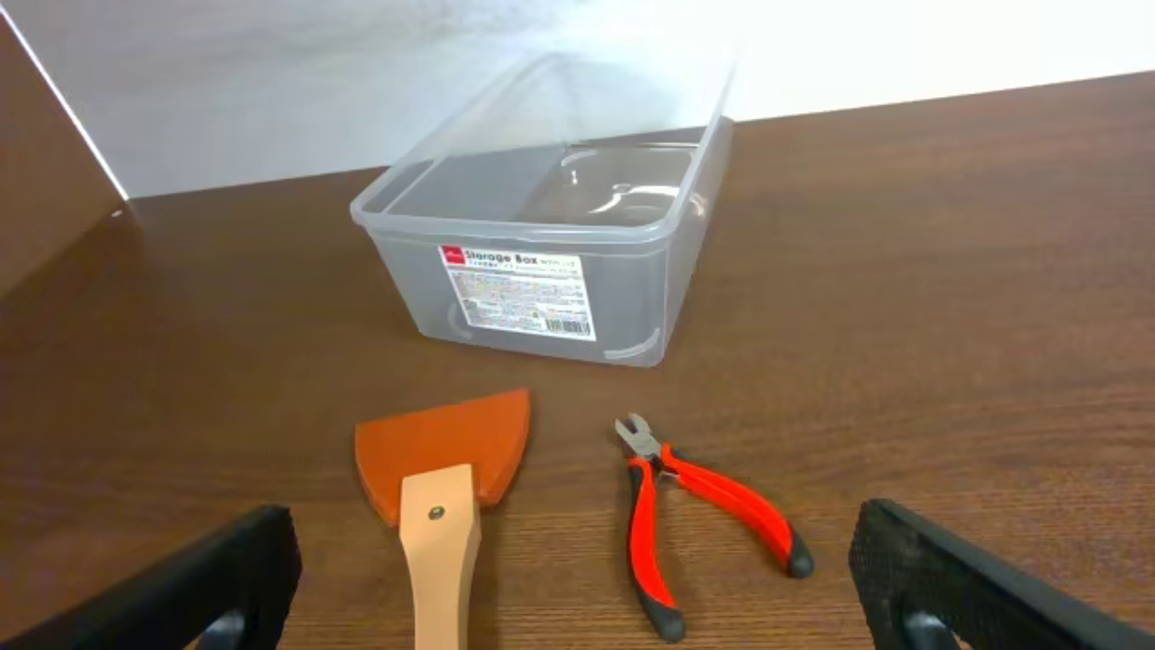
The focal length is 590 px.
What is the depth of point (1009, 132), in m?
0.496
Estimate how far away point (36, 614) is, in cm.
27.2
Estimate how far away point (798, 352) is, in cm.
33.3
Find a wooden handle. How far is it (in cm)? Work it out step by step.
Location: (443, 488)
Edges: (406, 557), (475, 557)
Size in the image = 475 - 406 = 69 px
True size ~ 3.0 cm
Depth = focal length * true size / size in the image = 590 * 3.0 / 69 = 25.7 cm
